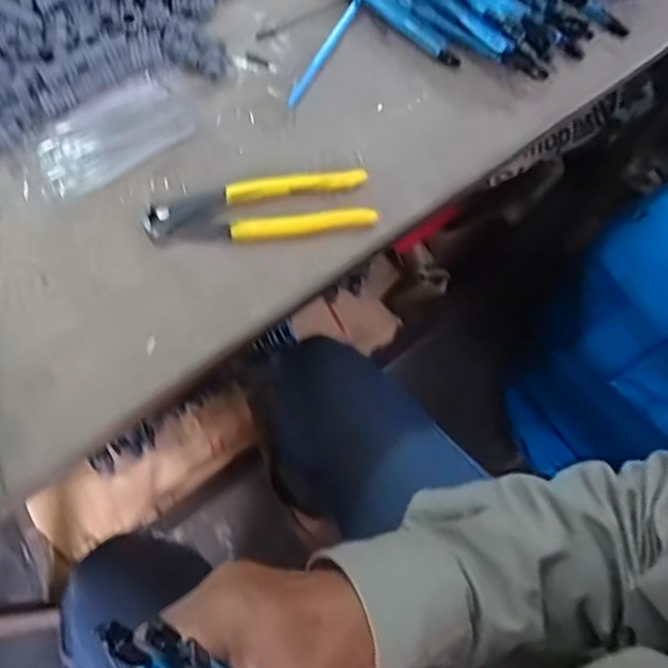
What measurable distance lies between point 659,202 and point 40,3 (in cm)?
67.1

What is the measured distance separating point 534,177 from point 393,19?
2.028ft

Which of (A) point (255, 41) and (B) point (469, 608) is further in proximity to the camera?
(A) point (255, 41)

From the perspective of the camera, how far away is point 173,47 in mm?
474

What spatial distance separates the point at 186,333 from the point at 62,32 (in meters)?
0.279

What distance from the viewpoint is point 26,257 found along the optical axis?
41.1 centimetres

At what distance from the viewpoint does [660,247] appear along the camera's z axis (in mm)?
716

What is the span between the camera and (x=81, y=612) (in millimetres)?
569

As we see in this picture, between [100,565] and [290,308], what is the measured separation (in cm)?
34.1

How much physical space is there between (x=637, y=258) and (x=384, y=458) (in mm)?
396

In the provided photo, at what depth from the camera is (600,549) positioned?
37.7 centimetres

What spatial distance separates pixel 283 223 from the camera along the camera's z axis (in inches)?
17.00

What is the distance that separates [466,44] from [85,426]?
16.95 inches

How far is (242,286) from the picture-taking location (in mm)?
418

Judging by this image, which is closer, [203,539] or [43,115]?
[43,115]

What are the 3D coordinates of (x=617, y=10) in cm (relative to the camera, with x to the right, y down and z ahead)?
(25.1, -29.0, 53.5)

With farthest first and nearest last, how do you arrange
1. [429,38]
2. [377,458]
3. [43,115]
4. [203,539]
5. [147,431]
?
[203,539], [147,431], [377,458], [429,38], [43,115]

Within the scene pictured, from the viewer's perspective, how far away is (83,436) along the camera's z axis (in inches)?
14.97

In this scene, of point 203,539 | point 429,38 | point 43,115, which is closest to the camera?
point 43,115

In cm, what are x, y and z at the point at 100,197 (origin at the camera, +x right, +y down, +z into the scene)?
(-18.0, -10.4, 43.5)

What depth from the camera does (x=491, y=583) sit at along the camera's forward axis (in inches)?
14.03

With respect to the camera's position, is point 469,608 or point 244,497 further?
point 244,497

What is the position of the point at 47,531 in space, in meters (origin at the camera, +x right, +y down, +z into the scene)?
(-0.427, 0.285, 0.913)
